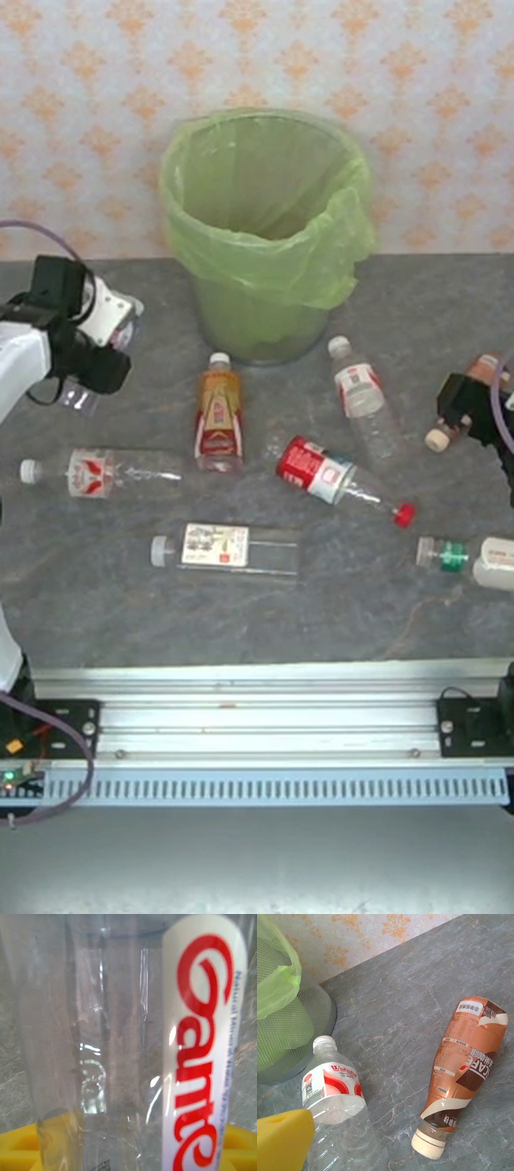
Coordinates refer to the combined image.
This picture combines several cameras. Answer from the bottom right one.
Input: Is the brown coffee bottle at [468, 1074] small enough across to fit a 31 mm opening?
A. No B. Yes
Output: A
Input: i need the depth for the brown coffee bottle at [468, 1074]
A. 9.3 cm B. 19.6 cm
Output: B
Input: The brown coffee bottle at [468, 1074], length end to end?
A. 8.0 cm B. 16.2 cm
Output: B
